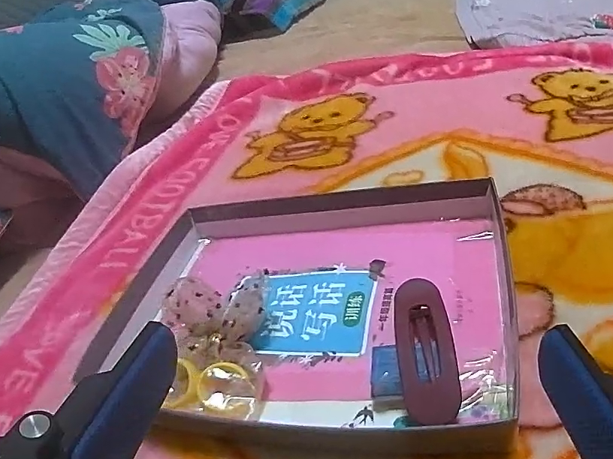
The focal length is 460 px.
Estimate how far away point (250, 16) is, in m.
1.27
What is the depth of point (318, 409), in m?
0.27
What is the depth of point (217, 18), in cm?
116.1
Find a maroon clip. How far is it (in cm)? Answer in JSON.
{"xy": [426, 352], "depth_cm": 25.4}
